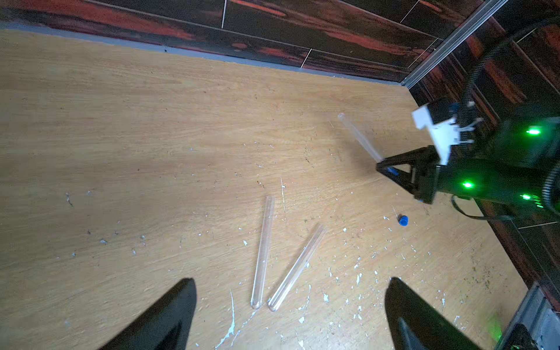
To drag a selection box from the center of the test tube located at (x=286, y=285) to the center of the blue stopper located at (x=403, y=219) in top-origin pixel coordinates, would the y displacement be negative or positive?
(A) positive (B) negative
B
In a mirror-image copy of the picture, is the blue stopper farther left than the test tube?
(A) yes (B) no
A
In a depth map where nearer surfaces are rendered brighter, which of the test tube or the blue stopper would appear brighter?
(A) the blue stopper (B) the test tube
B
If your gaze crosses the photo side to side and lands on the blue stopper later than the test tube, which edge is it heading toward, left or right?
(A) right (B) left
A
